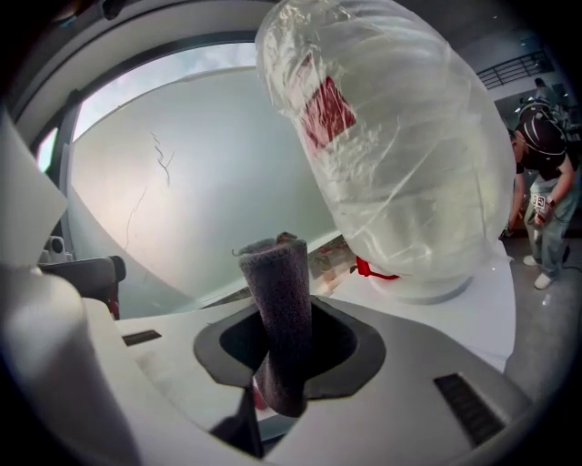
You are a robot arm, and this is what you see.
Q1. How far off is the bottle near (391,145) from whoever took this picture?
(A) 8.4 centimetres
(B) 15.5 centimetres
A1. A

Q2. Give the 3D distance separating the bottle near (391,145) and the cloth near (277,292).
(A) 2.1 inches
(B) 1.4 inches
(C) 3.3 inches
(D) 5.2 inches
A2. D

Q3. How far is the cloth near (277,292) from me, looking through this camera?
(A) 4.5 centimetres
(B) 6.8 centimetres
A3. B

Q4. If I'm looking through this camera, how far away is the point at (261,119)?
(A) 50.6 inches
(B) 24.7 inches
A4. B

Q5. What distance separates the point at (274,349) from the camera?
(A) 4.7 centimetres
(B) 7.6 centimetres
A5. B

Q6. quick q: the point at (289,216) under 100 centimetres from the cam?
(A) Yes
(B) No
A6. A

